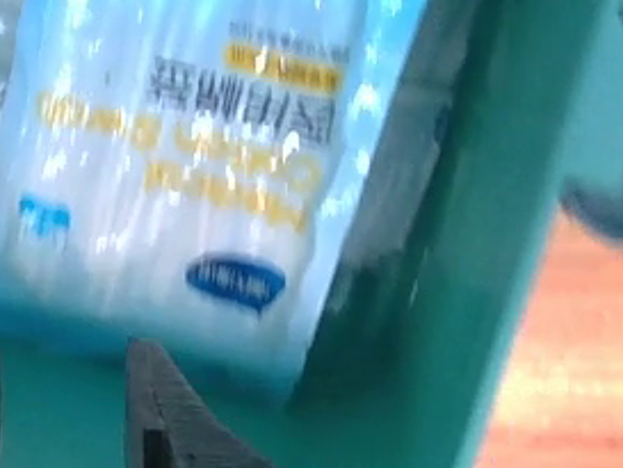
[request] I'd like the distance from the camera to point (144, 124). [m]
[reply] Maybe 0.228 m.
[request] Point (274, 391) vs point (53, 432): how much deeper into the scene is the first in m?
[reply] by 0.037 m
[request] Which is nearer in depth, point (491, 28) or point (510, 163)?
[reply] Point (510, 163) is nearer.
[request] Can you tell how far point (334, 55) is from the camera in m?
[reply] Somewhere near 0.220 m.
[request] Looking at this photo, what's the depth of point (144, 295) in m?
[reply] 0.246 m.
